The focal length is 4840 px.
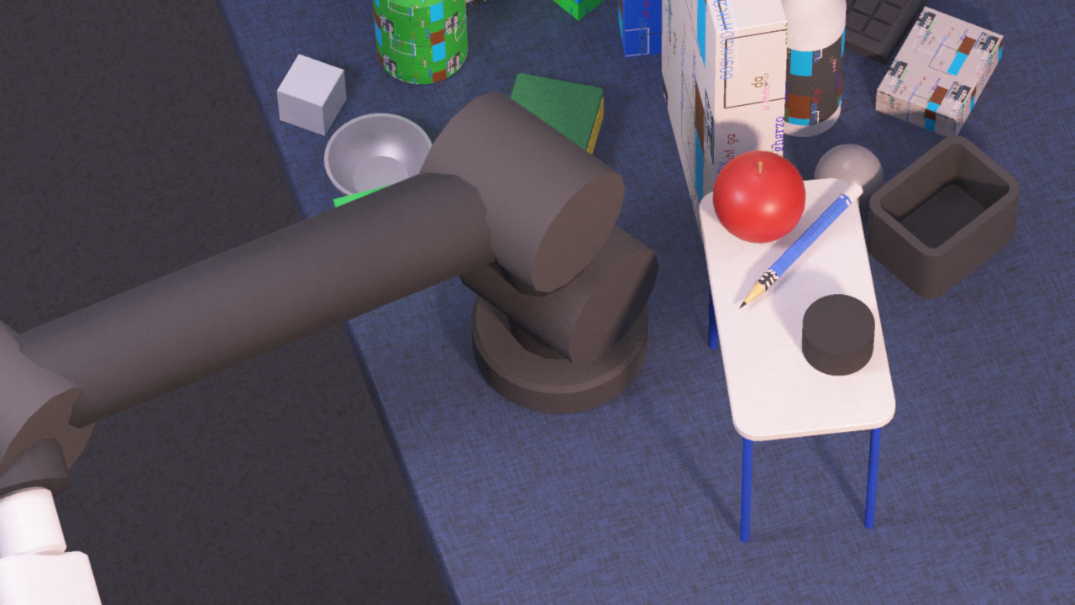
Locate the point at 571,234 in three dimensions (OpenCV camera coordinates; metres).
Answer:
(0.024, -0.048, 3.439)

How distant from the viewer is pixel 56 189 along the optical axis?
462.1 centimetres

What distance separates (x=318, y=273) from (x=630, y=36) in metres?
0.49

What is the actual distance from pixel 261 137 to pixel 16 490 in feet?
4.27

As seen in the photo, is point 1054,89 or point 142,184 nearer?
point 1054,89

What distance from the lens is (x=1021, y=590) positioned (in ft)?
11.63

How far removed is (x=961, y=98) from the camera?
376.6cm

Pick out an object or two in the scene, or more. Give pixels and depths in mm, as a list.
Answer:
- bowl (374, 152): 3775 mm
- box (939, 72): 3781 mm

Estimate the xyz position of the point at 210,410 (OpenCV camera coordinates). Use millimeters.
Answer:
(-303, 100, 4475)

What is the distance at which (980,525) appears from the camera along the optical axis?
11.738ft

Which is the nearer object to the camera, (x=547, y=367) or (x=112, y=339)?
(x=112, y=339)

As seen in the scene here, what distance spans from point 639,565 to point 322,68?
49.9cm

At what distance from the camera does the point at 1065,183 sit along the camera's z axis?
3.75 meters

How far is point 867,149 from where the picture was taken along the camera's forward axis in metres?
3.72

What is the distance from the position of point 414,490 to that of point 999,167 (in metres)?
0.51

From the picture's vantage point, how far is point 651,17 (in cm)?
379.1

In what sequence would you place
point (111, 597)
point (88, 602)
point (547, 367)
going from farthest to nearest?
point (111, 597) > point (547, 367) > point (88, 602)

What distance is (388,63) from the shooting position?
3807 mm
